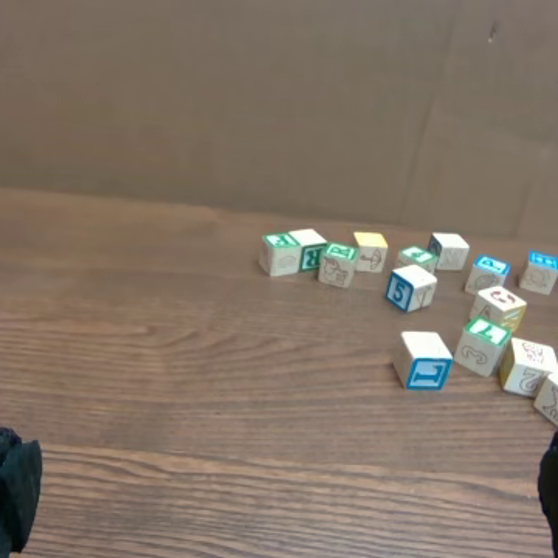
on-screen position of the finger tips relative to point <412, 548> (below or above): above
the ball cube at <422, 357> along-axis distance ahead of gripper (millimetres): 223
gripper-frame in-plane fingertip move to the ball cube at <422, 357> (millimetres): right by 107 / down by 132
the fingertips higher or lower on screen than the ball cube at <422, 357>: lower
